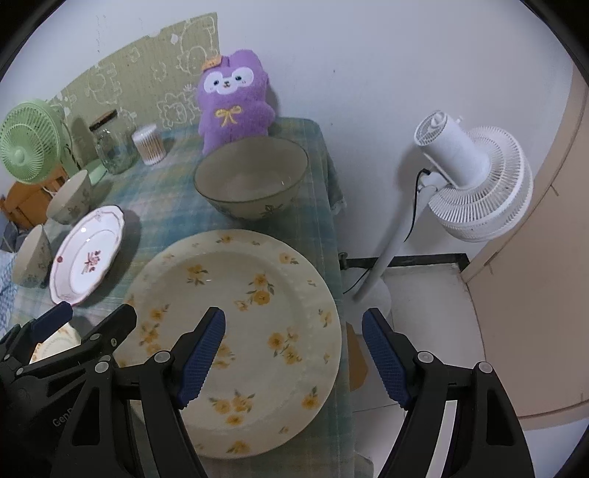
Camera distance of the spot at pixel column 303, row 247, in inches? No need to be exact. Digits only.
10
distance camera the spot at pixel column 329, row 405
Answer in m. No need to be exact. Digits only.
0.15
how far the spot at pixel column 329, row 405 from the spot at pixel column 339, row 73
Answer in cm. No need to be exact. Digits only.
54
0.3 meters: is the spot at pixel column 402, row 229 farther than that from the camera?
yes
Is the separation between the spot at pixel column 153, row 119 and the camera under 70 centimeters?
yes
